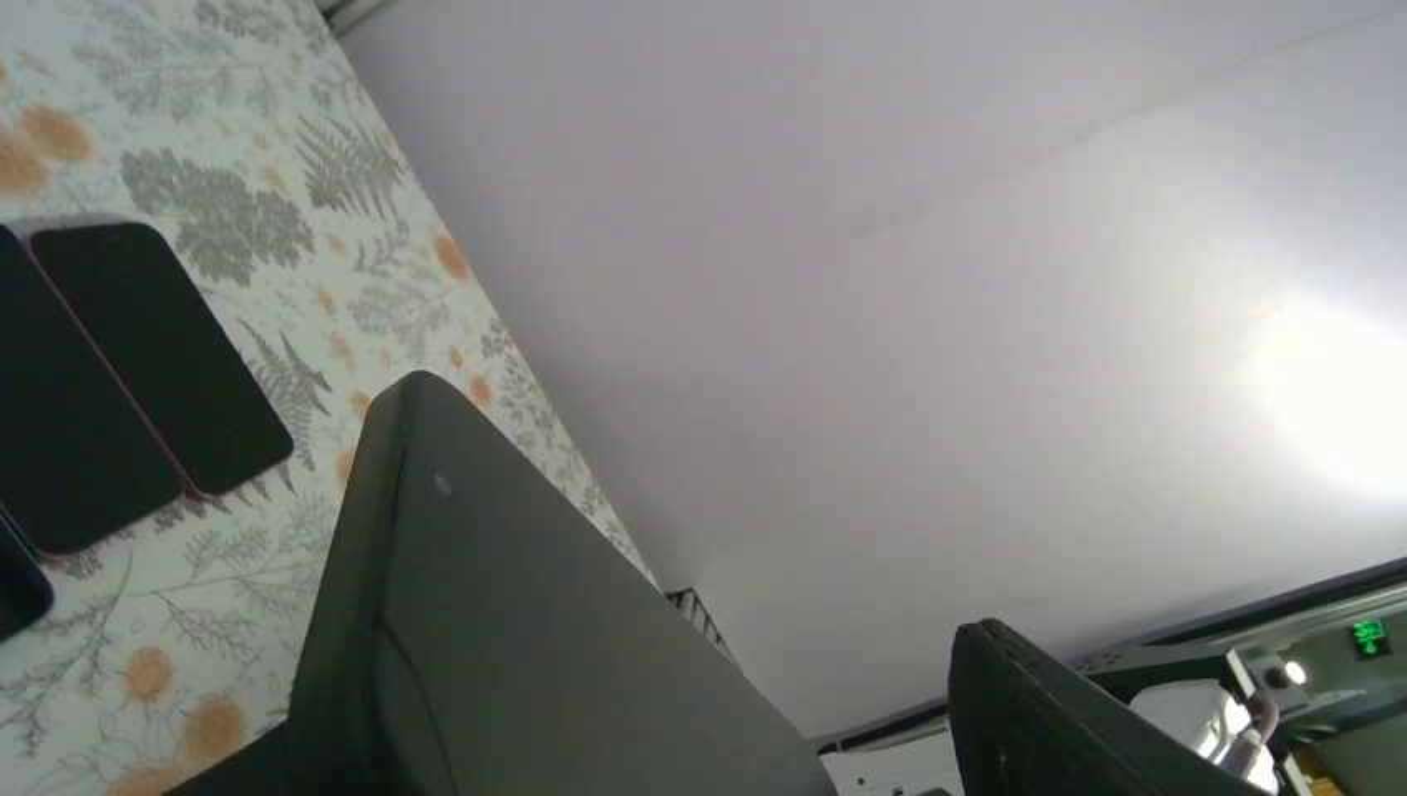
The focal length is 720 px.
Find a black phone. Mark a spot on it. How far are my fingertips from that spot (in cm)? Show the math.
Where the fingertips would meet: at (720, 655), depth ≈ 9.5 cm
Black phone: at (115, 269), depth ≈ 35.5 cm
Ahead = object depth - fingertip depth = 35.5 - 9.5 = 26.0 cm
Right of the fingertips ≈ -29.7 cm
Down from the fingertips ≈ -9.8 cm
Total distance = √(ahead² + right² + down²) = √(26.0² + (-29.7)² + (-9.8)²) = 40.7 cm
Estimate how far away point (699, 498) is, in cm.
84.8
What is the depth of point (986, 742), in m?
0.08
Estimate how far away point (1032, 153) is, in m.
0.69
